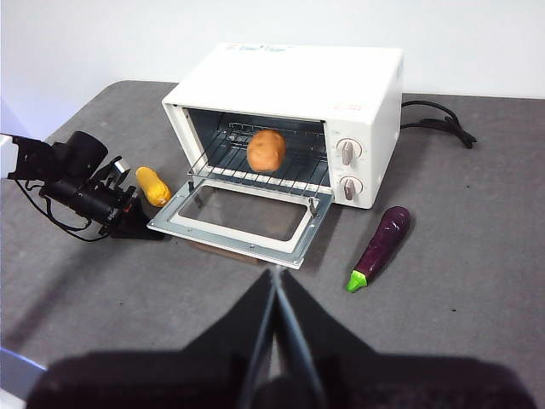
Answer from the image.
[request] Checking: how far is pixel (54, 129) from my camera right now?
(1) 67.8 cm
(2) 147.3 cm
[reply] (2)
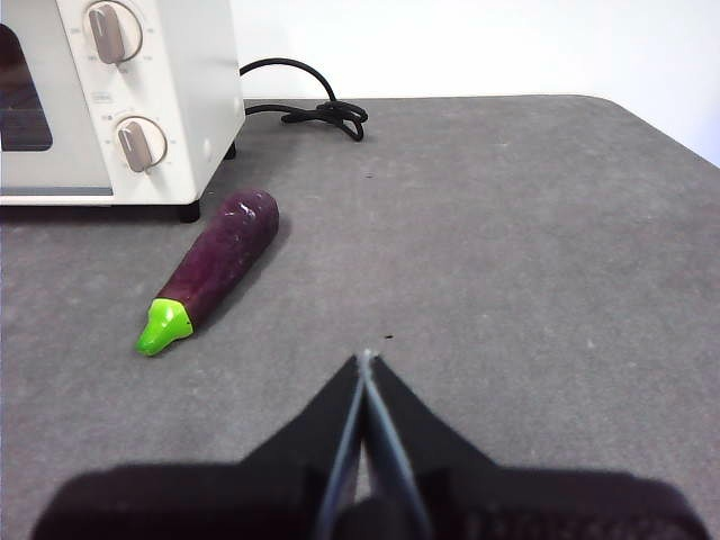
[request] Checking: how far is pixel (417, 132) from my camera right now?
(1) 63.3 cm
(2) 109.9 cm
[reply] (1)
